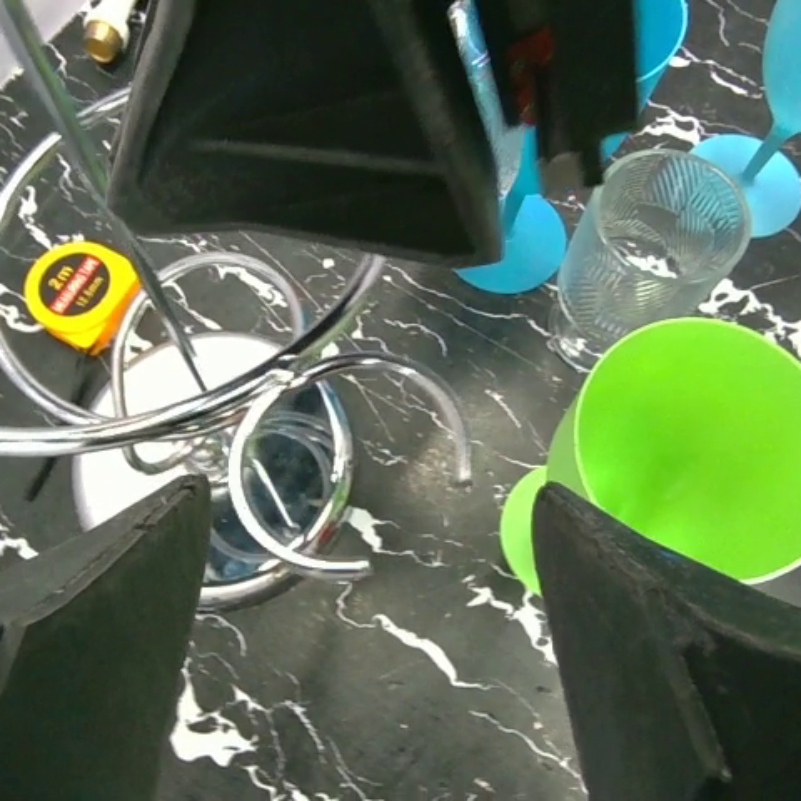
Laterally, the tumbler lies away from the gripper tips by 13.3 centimetres right.
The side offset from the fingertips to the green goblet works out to 12.3 centimetres right.
